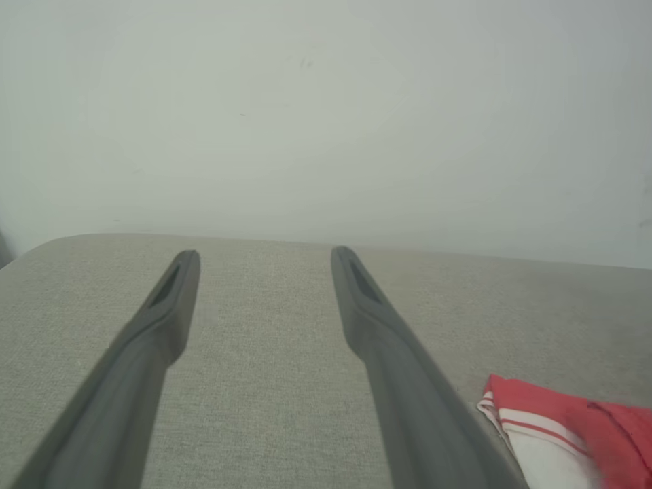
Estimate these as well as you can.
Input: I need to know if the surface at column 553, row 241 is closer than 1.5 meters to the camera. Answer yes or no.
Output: Yes
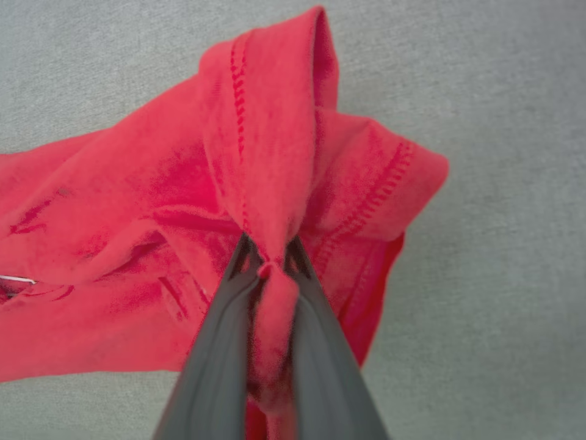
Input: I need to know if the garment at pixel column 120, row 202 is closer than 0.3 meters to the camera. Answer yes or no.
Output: Yes
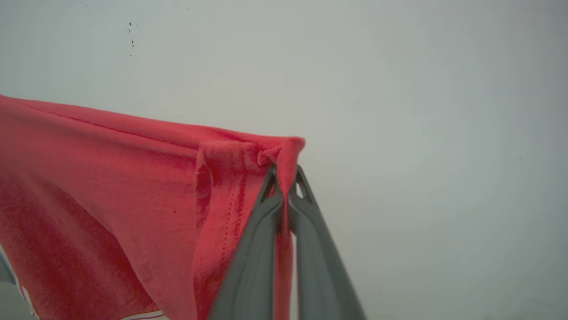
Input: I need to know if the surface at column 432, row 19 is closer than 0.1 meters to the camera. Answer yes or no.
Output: No
